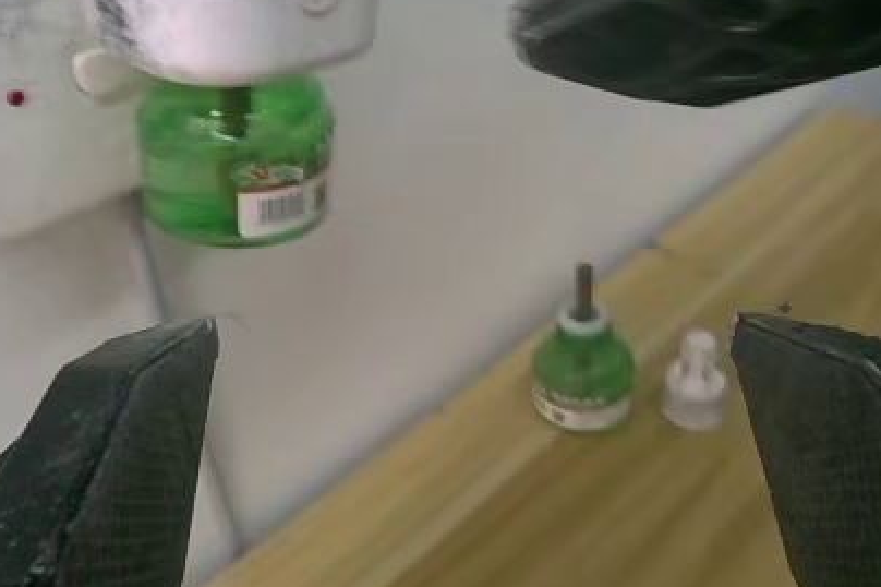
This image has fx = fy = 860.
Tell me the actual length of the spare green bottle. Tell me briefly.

Around 7.2 cm long.

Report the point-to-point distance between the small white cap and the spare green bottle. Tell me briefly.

Looks like 4.9 cm.

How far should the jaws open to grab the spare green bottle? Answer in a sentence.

I'd say 4.1 cm.

